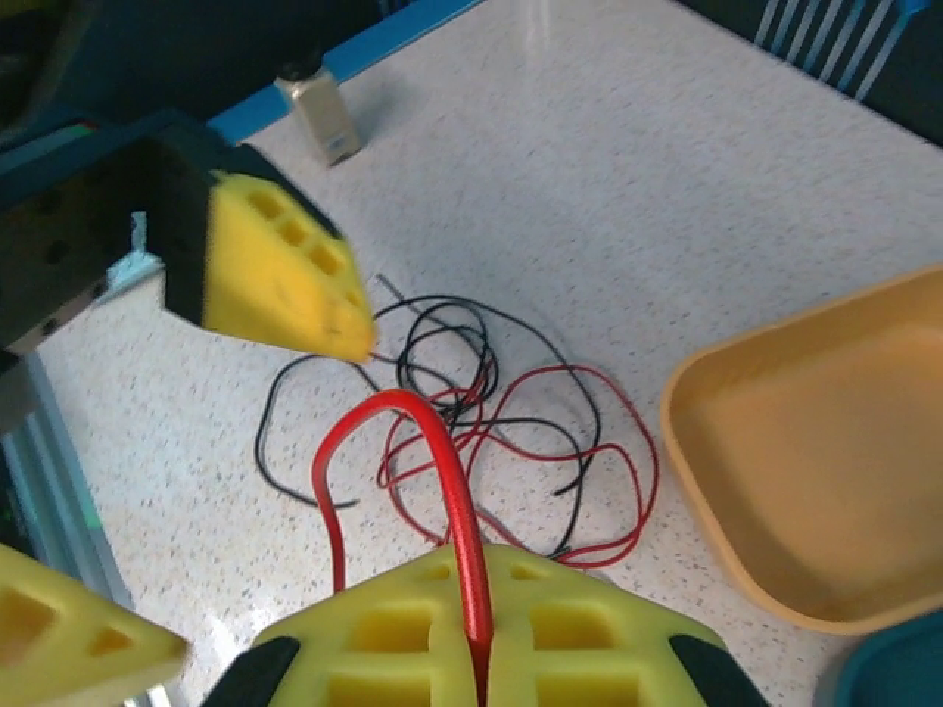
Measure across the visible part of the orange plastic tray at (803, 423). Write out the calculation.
Real span ≈ 17.6 cm
Edge pixels: (802, 314), (802, 625)
Span in pixels = 625 − 314 = 311 px
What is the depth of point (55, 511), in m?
0.422
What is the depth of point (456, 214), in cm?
50.3
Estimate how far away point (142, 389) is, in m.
0.462
